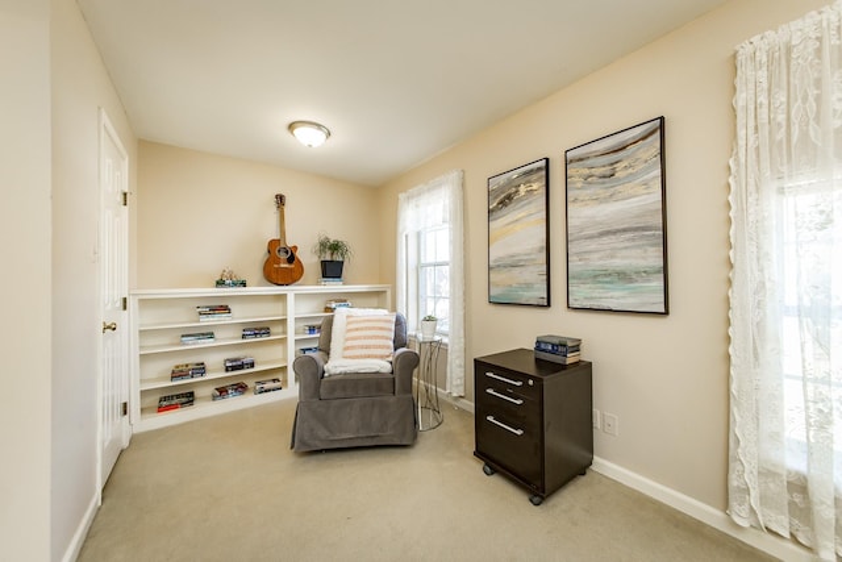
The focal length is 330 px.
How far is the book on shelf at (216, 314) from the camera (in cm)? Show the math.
Edge pixels: (197, 314), (231, 311)
Actual size ≈ 32.4 cm
Apparent size = √((231 - 197)² + (314 - 311)²) = 34 px
Depth = focal length × actual size / apparent size = 330 × 32.4 / 34 = 314.5 cm
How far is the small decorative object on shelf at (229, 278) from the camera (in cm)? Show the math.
Edge pixels: (215, 281), (246, 281)
Actual size ≈ 30.9 cm
Apparent size = 246 - 215 = 31 px
Depth = focal length × actual size / apparent size = 330 × 30.9 / 31 = 328.9 cm
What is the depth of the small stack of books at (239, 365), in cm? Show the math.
Edge pixels: (223, 366), (254, 361)
Actual size ≈ 29.9 cm
Apparent size = √((254 - 223)² + (366 - 361)²) = 31 px
Depth = focal length × actual size / apparent size = 330 × 29.9 / 31 = 318.3 cm
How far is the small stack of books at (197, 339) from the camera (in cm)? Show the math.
Edge pixels: (179, 339), (215, 336)
Actual size ≈ 31.8 cm
Apparent size = √((215 - 179)² + (339 - 336)²) = 36 px
Depth = focal length × actual size / apparent size = 330 × 31.8 / 36 = 291.5 cm
